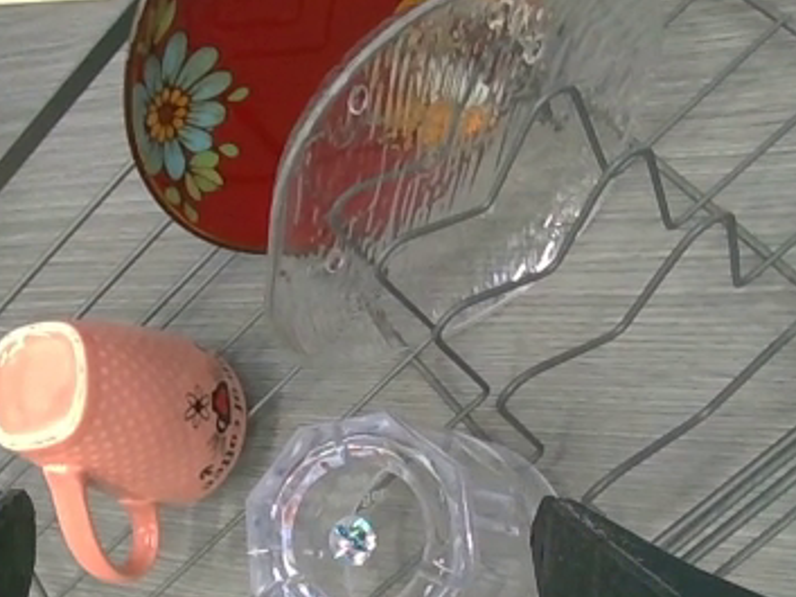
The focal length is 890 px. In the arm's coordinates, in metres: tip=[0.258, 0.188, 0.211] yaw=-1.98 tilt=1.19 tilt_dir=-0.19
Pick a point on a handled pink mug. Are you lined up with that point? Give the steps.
Handled pink mug: pixel (136, 415)
Spot straight below the gripper: (443, 561)
Error right in the picture: about -0.111 m
Error up in the picture: about 0.053 m
Picture right, in the arm's axes = (cos(yaw), sin(yaw)) = (cos(-1.98), sin(-1.98)) = (-0.398, -0.917)
Picture up, in the arm's axes = (-sin(yaw), cos(yaw)) = (0.917, -0.398)
Move = error right * picture right + error up * picture up = -0.111 * (-0.398, -0.917) + 0.053 * (0.917, -0.398) = (0.093, 0.081) m
Target = tip + move = (0.258, 0.188) + (0.093, 0.081) = (0.351, 0.269) m
Distance to move = sqrt(0.093^2 + 0.081^2) = 0.123 m
Lined up (within 0.02 m)? 0.123 >= 0.02, so no
